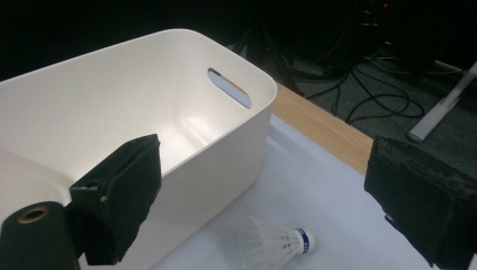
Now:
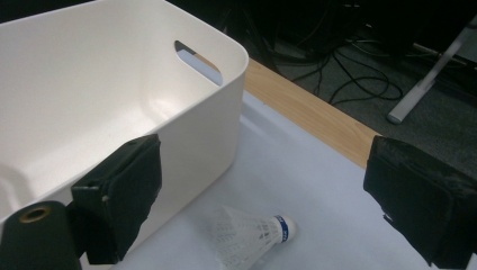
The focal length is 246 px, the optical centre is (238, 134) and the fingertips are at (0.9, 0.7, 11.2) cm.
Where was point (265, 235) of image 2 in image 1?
[287, 246]
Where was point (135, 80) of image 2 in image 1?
[171, 101]
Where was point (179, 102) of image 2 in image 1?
[209, 121]
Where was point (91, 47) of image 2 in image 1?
[137, 74]
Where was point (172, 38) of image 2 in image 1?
[206, 66]
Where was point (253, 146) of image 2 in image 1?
[276, 164]
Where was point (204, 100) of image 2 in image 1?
[240, 125]
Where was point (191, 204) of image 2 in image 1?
[219, 215]
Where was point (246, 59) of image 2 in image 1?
[275, 89]
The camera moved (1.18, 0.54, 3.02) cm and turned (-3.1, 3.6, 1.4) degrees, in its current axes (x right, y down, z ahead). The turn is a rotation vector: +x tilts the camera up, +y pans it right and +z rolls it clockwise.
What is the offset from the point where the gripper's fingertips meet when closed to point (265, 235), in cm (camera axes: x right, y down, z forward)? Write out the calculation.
In image 1: (287, 246)
Lens distortion: small
Without the rotation = (287, 246) rotated by (3.1, -3.6, -1.4) degrees = (273, 228)
Parallax in x = 273 - 265 = 8 px, too small to triangulate
Depth ~ 22.0 cm
Right of the camera = (x - centre x) * depth / focal length = (265 - 238) * 22.0 / 246 = 2.4 cm
Down from the camera = (y - centre y) * depth / focal length = (235 - 134) * 22.0 / 246 = 9.0 cm
Offset = (right, down, depth) - fingertips = (2.4, 9.0, 22.0) - (0.9, 0.7, 11.2) = (1.5, 8.3, 10.8) cm
Between the fingers? no
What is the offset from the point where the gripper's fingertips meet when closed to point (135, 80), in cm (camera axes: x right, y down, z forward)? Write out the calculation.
In image 1: (171, 101)
Lens distortion: small
Without the rotation = (171, 101) rotated by (3.1, -3.6, -1.4) degrees = (152, 88)
Parallax in x = 152 - 135 = 17 px
Pixels from centre = 152 - 238 = -86 px
Depth = (focal length * move right - pixels from centre * move ahead) / parallax = (246 * 1.18 - (-86) * 3.02) / 17 = (290.28 - (-259.72)) / 17 = 550 / 17 = 32.4 cm
Right of the camera = (x - centre x) * depth / focal length = (135 - 238) * 32.4 / 246 = -13.6 cm
Down from the camera = (y - centre y) * depth / focal length = (80 - 134) * 32.4 / 246 = -7.1 cm
Offset = (right, down, depth) - fingertips = (-13.6, -7.1, 32.4) - (0.9, 0.7, 11.2) = (-14.5, -7.8, 21.2) cm
Between the fingers? no
